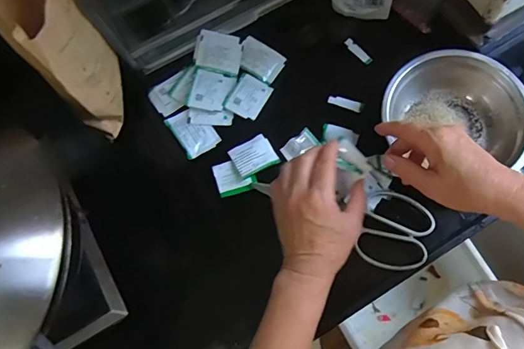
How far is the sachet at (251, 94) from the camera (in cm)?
56.8
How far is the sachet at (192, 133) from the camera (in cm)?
55.2
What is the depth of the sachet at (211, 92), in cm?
56.3
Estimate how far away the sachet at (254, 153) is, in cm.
53.8
